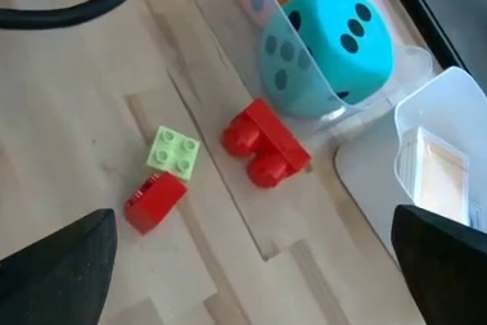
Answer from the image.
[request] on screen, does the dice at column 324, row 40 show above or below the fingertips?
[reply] Above.
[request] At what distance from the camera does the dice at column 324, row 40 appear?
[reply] 0.305 meters.
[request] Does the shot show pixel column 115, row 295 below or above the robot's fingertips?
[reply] Below.
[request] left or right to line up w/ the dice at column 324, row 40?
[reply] Right.
